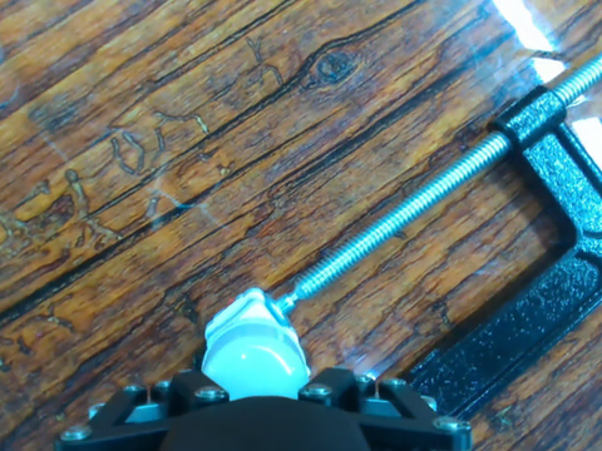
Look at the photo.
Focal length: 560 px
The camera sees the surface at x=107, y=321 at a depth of 34.6 cm.
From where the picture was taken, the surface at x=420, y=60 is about 36.5 cm away.
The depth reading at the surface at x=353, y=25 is 36.0 cm.
